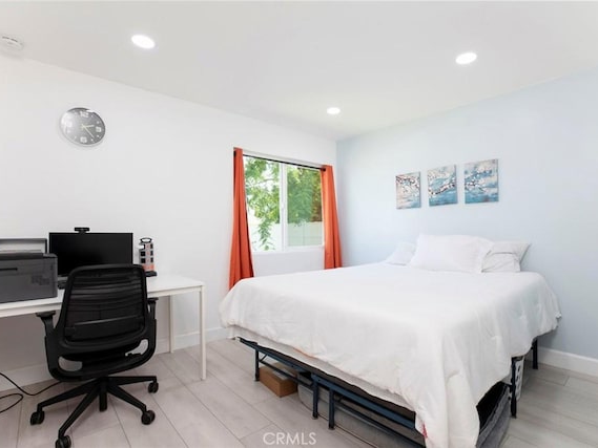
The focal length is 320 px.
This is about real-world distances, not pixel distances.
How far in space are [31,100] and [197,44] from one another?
138cm

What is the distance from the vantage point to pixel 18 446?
175 centimetres

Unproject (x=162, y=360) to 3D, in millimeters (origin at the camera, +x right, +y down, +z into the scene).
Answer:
(-1215, 1218, 2895)

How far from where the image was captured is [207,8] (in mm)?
1902

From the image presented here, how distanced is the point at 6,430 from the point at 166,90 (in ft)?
8.96

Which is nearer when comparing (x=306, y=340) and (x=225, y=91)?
(x=306, y=340)

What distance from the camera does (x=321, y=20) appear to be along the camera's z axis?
1.98m

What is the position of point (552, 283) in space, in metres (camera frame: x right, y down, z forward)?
(2.20, 0.52, 2.70)

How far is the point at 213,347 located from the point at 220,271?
0.77m

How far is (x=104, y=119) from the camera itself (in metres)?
2.83

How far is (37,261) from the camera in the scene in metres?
1.98

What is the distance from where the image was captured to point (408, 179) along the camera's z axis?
380cm

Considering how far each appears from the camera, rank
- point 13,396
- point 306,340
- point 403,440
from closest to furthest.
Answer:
point 403,440
point 306,340
point 13,396

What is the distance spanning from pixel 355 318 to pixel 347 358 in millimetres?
200

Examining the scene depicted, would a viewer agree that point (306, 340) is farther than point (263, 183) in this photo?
No

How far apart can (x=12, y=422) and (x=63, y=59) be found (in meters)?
2.50

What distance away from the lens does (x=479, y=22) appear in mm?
1969

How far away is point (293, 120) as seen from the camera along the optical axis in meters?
3.80

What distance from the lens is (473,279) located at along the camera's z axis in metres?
2.45

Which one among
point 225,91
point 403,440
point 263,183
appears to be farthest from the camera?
point 263,183

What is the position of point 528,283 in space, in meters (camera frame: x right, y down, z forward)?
(1.70, 0.44, 2.31)

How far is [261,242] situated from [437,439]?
3.06 meters

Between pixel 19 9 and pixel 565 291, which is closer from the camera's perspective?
pixel 19 9
